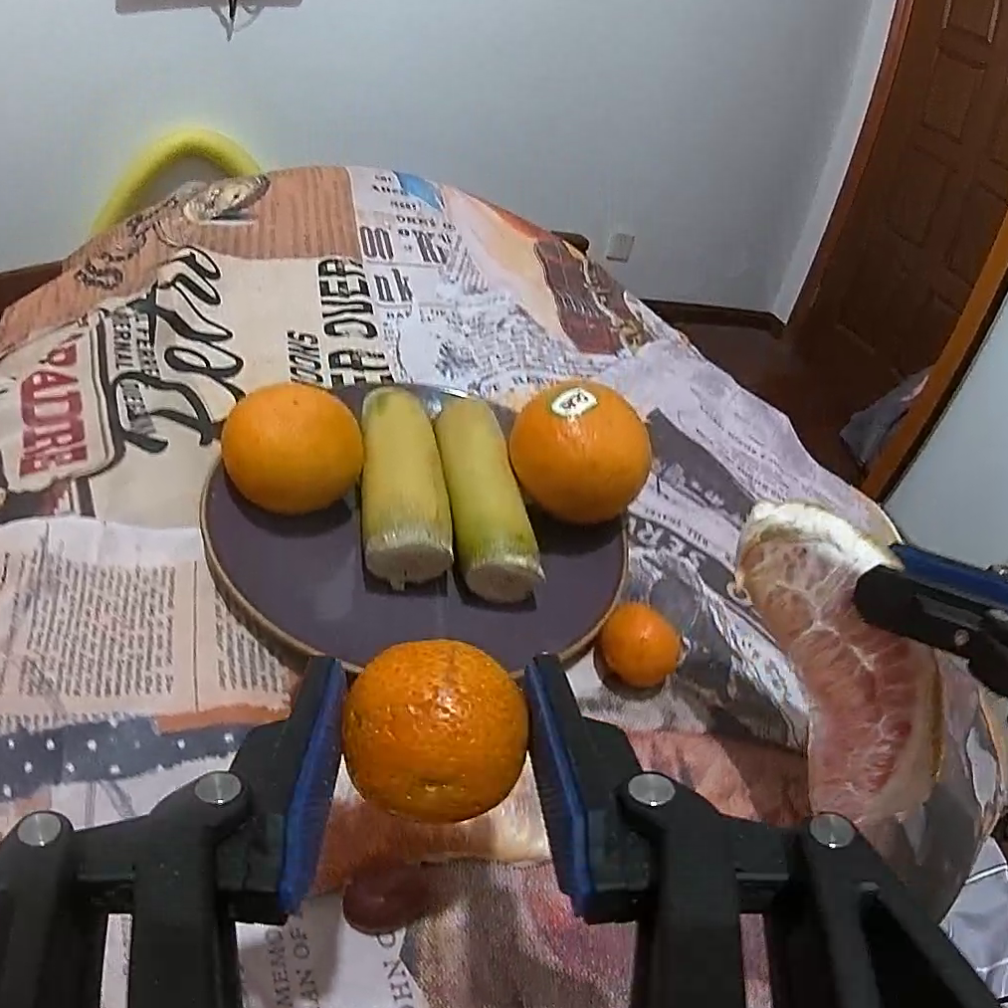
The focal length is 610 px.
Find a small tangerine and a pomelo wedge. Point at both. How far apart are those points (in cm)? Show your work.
Small tangerine: pixel (639, 644), depth ≈ 22.4 cm
Pomelo wedge: pixel (851, 664), depth ≈ 15.8 cm
Gap in the image plane ≈ 5.3 cm
Depth gap = 22.4 - 15.8 = 6.6 cm
Distance = √(gap in the image plane² + depth gap²) = √(5.3² + 6.6²) = 8.5 cm
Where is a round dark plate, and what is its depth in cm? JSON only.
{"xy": [537, 599], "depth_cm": 26.3}
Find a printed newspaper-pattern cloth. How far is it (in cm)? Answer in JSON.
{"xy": [40, 594], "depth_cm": 21.1}
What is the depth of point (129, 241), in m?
0.53
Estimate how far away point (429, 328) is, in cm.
46.4
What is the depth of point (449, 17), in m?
1.09
